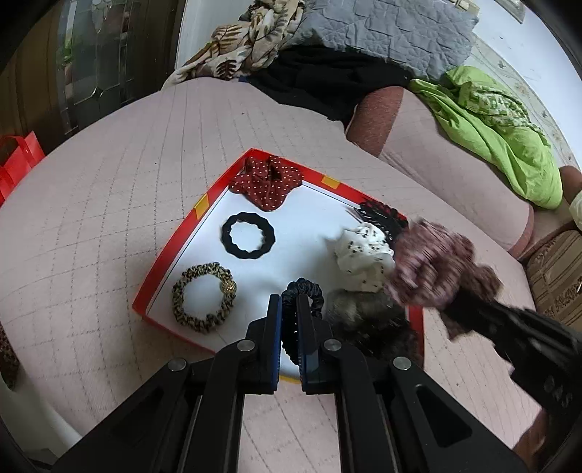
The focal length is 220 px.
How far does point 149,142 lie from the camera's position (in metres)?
0.299

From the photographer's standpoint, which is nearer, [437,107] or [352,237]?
[352,237]

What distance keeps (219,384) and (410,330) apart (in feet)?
0.586

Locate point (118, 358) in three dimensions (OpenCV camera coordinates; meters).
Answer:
(-0.140, 0.094, 0.124)

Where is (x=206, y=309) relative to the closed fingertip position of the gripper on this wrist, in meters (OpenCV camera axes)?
(-0.069, 0.020, 0.041)

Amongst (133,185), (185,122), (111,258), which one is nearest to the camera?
(111,258)

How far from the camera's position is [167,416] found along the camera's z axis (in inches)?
1.62

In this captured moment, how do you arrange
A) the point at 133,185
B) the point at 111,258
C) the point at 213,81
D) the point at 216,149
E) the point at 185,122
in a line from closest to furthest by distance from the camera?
the point at 111,258
the point at 133,185
the point at 216,149
the point at 185,122
the point at 213,81

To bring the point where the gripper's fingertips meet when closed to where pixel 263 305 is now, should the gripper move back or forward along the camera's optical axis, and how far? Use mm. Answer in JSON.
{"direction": "forward", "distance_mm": 62}

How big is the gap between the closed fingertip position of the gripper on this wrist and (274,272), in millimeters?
87

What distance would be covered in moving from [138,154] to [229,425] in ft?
1.222

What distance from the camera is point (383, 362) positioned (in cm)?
7.1

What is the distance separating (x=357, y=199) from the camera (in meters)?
0.320

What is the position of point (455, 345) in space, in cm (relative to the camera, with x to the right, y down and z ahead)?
(23.7, 14.6, 23.0)

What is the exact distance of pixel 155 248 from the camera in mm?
195

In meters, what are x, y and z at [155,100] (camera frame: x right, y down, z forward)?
(-0.347, -0.369, 0.411)

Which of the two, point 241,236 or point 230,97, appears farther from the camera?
point 230,97

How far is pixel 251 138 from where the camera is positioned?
37.4cm

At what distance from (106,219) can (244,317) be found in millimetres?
197

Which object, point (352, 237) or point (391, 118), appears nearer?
point (352, 237)

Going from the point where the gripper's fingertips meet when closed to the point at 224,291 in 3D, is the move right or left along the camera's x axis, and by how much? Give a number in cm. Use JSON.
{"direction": "left", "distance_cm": 5.6}

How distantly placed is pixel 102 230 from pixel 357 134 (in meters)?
0.597

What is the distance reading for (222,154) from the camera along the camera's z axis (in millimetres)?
320

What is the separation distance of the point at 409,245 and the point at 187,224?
0.609 ft

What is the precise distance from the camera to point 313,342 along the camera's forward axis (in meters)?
0.080

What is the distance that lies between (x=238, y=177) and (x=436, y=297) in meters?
0.237

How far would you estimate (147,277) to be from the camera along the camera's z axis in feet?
0.485
